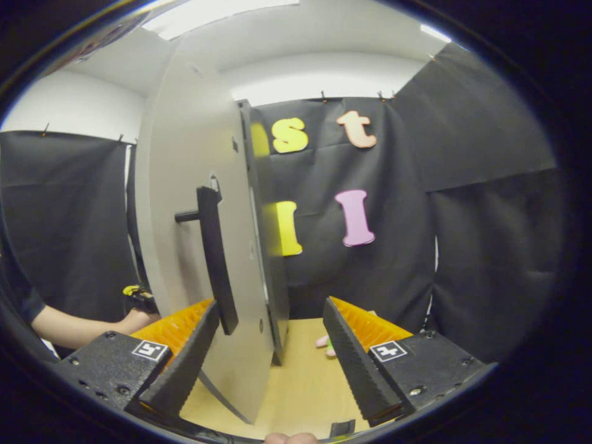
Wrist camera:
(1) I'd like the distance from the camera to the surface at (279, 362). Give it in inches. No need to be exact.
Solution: 17 inches
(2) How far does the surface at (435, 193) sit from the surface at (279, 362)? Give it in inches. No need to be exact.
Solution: 37 inches
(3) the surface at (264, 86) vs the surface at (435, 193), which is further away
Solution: The surface at (264, 86)
